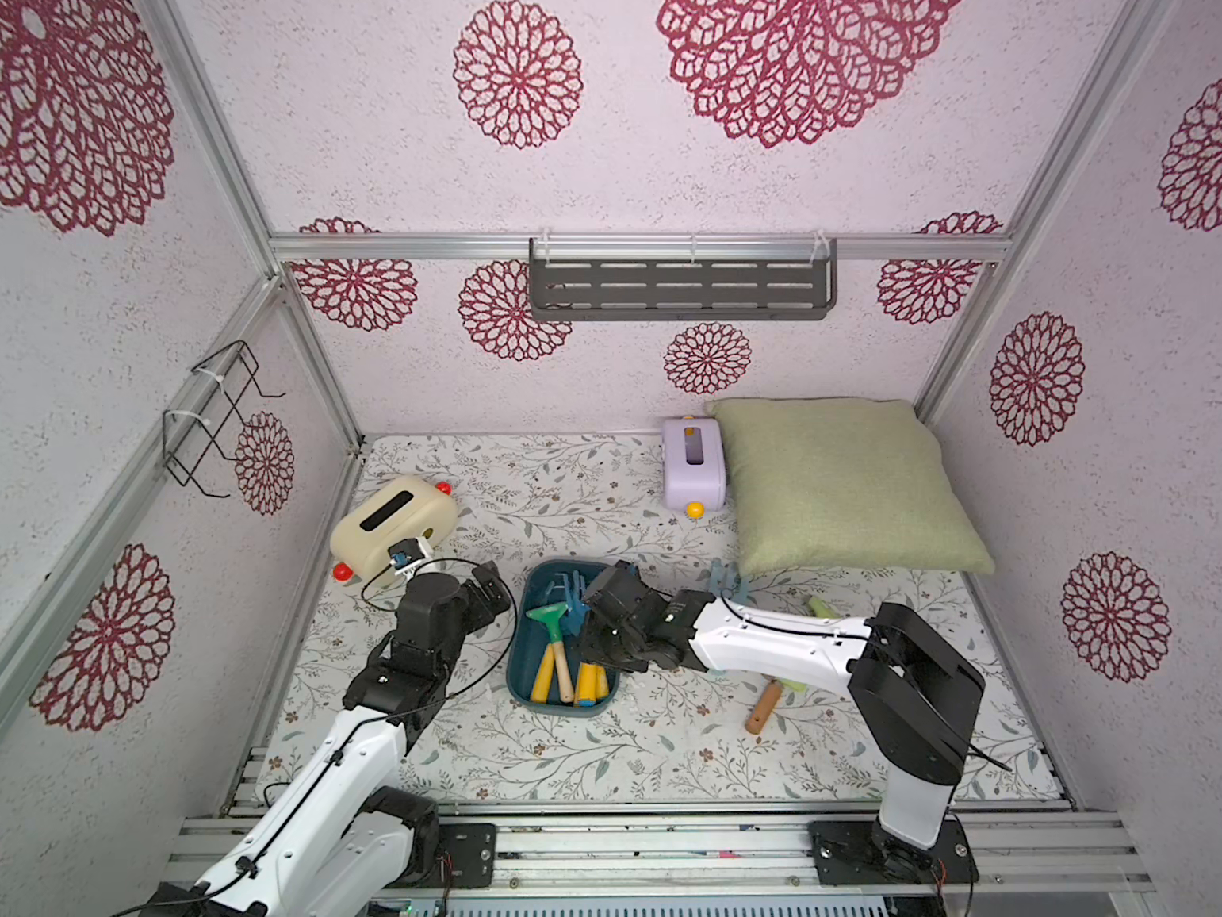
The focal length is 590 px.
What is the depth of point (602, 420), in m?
1.258
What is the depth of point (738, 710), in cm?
87.8
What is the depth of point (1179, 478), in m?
0.701
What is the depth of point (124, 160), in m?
0.684
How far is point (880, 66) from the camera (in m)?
0.785
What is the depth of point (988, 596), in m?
1.046
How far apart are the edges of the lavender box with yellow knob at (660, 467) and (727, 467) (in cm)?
11.8
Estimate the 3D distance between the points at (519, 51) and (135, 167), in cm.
48.8
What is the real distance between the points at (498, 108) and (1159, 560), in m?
1.036
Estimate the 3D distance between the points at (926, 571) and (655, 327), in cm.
64.7
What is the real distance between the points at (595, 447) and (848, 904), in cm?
84.7
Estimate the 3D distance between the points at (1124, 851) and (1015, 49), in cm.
105.9
